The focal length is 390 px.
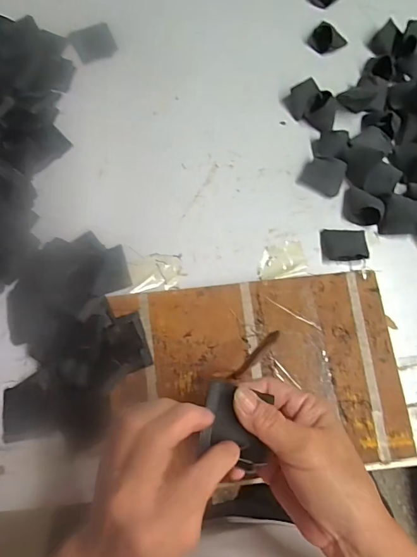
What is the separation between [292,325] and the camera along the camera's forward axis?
15.08 inches

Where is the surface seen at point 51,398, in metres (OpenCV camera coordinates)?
(-0.144, 0.110, 0.358)

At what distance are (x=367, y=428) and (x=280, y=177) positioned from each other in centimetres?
27.3

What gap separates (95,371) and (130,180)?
21.1 centimetres

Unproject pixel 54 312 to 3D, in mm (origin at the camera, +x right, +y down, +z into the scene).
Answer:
(-145, 32, 366)

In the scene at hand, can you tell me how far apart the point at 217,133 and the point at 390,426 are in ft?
1.171

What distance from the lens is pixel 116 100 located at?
18.20 inches

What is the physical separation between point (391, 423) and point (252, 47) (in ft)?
1.510

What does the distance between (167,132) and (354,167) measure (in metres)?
0.214

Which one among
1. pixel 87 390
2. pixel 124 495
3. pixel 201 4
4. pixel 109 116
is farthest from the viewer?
pixel 201 4

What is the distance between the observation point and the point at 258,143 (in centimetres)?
45.5

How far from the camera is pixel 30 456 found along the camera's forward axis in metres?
0.356

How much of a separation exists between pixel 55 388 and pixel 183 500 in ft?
0.646

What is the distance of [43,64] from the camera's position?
1.505 ft

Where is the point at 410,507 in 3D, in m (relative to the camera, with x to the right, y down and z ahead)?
(0.536, 0.606, 1.033)

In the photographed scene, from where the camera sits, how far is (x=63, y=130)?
0.437 metres

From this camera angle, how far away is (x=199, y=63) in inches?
18.99

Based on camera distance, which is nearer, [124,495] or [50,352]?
[124,495]

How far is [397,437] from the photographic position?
1.167ft

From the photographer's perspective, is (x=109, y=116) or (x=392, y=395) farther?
(x=109, y=116)

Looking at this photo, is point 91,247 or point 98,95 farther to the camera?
point 98,95

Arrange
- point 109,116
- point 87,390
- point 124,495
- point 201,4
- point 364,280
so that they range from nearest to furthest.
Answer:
1. point 124,495
2. point 87,390
3. point 364,280
4. point 109,116
5. point 201,4

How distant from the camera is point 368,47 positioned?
0.498 metres
